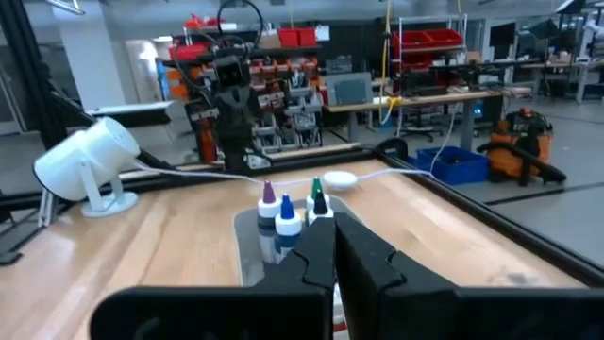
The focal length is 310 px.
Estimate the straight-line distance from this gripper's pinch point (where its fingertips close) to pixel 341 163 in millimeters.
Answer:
680

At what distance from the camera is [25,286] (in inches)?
15.90

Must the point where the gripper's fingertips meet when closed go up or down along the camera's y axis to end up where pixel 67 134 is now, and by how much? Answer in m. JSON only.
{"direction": "up", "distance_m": 0.098}

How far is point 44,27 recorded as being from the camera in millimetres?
3911

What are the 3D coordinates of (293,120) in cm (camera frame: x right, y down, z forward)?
(-7.6, -37.9, 226.5)

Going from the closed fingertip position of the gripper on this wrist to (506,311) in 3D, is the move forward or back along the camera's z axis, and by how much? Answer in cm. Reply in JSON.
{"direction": "back", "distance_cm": 7.5}

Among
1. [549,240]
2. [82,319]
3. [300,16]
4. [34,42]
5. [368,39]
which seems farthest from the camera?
[300,16]

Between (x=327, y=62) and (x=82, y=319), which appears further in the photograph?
(x=327, y=62)

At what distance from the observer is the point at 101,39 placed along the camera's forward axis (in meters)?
4.119

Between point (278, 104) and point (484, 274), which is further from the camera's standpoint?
point (278, 104)

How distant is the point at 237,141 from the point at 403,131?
333.4cm

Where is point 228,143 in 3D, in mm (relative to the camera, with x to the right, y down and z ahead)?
(-174, -67, 717)

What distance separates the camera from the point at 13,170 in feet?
10.340

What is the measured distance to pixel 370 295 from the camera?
63 mm

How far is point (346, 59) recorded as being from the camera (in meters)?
3.483

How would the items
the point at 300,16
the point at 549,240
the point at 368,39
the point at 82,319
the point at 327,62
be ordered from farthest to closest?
the point at 300,16, the point at 368,39, the point at 327,62, the point at 549,240, the point at 82,319

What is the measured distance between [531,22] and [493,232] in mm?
5774

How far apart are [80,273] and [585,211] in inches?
104.64

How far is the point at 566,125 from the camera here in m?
3.975

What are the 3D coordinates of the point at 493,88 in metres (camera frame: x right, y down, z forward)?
(1.804, -0.793, 2.890)

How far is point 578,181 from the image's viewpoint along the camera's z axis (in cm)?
239.2

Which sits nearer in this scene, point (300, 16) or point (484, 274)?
point (484, 274)

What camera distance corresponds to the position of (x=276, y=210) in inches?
13.72

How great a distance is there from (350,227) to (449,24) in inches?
212.93

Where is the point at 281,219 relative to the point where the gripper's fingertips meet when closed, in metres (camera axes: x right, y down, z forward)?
(-0.033, 0.031, 0.210)

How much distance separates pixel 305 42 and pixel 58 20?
380.9 centimetres

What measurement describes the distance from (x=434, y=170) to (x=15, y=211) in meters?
2.535
